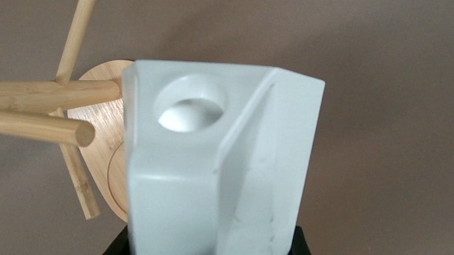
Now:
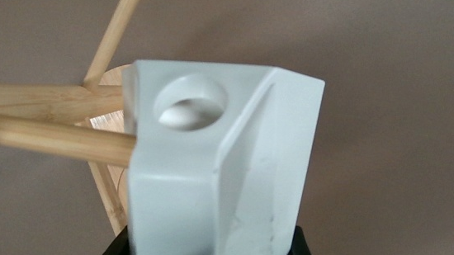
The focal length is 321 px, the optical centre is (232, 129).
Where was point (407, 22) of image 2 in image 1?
[378, 10]
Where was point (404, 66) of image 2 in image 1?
[377, 53]
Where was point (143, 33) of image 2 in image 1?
[125, 31]
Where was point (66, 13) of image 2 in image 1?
[55, 16]
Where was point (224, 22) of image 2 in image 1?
[199, 18]
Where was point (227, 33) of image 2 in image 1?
[202, 28]
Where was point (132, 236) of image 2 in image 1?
on the gripper
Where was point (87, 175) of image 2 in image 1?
[81, 162]
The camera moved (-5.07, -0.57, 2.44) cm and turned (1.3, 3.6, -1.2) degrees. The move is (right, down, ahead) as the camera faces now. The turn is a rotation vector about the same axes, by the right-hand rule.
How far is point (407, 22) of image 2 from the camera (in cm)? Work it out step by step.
Same point in image 1: (378, 10)
Lens distortion: small
Corrected for the turn = (378, 10) rotated by (-1.3, -3.6, 1.2) degrees = (356, 24)
Disparity in x = 356 - 407 = -51 px
Pixels from centre = 356 - 232 = 124 px
Depth = (focal length · move right - pixels from centre · move ahead) / disparity = (321 · (-5.07) - 124 · 2.44) / (-51) = (-1627.47 - 302.56) / (-51) = -1930.03 / (-51) = 37.8 cm
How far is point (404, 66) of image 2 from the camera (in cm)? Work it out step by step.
Same point in image 1: (377, 53)
Lens distortion: small
Corrected for the turn = (377, 53) rotated by (-1.3, -3.6, 1.2) degrees = (354, 65)
Disparity in x = 354 - 404 = -50 px
Pixels from centre = 354 - 232 = 122 px
Depth = (focal length · move right - pixels from centre · move ahead) / disparity = (321 · (-5.07) - 122 · 2.44) / (-50) = (-1627.47 - 297.68) / (-50) = -1925.15 / (-50) = 38.5 cm
